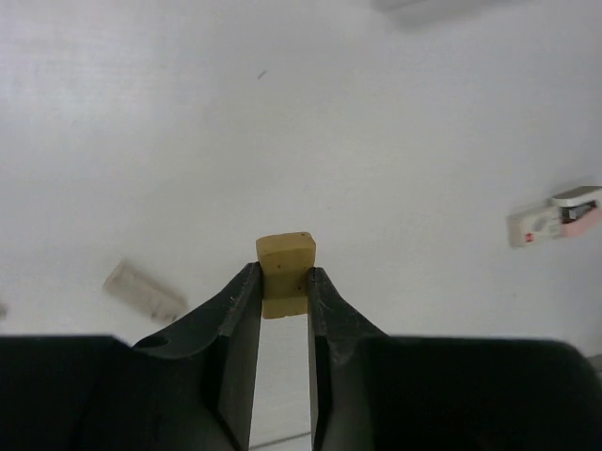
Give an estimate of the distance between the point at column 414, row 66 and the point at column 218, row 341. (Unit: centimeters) 30 centimeters
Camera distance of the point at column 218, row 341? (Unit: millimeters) 76 millimeters
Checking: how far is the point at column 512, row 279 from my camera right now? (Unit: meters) 0.37 meters
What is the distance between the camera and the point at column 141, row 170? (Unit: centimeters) 25 centimeters
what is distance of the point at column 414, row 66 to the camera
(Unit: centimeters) 31 centimeters
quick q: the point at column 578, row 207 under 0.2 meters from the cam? nope
